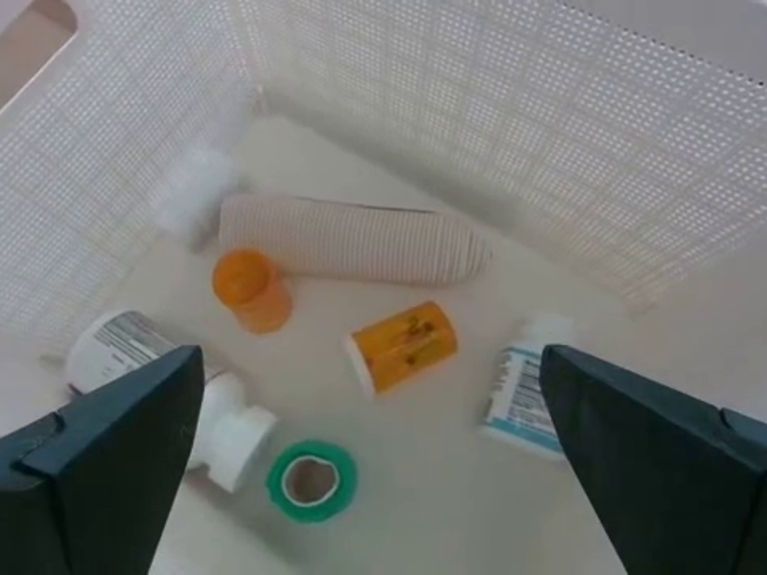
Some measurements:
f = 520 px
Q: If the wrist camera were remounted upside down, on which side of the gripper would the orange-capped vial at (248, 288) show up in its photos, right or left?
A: Right
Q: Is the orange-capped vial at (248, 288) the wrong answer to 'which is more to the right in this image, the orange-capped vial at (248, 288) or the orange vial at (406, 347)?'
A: Yes
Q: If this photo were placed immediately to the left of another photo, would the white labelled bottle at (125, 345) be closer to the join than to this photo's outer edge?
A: No
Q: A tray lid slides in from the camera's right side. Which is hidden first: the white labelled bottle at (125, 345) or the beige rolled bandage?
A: The beige rolled bandage
